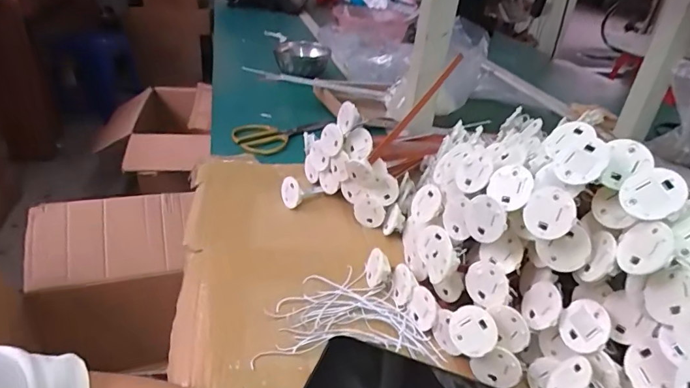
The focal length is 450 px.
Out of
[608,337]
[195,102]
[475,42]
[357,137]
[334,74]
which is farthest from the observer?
[195,102]

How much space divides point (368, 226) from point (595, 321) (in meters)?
0.273

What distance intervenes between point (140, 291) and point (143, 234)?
0.204 metres

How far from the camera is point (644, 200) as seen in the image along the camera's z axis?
0.313m

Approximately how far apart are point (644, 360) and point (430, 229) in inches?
7.49

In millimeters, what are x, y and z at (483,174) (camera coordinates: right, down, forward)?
(121, -18, 396)

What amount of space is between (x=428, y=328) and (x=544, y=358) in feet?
0.316

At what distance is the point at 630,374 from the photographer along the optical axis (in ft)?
1.042

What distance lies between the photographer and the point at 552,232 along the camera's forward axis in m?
0.335

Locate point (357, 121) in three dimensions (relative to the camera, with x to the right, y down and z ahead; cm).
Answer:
(1.5, -8.7, 54.4)

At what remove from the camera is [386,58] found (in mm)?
990

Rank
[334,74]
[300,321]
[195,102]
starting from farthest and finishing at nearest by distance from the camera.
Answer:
[195,102] → [334,74] → [300,321]

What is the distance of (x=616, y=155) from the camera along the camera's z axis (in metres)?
0.342

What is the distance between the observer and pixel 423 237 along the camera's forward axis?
1.429 feet

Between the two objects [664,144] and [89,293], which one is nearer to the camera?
[664,144]

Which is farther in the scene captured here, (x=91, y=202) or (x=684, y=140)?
(x=91, y=202)

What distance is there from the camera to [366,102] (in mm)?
902

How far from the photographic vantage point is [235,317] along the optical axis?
427 millimetres

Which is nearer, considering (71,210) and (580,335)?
(580,335)

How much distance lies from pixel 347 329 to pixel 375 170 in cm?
19.5

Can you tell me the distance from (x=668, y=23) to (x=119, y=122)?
186.6 centimetres

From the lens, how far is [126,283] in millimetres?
1083

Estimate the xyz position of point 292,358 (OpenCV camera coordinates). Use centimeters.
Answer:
(-4.4, 13.9, 38.3)
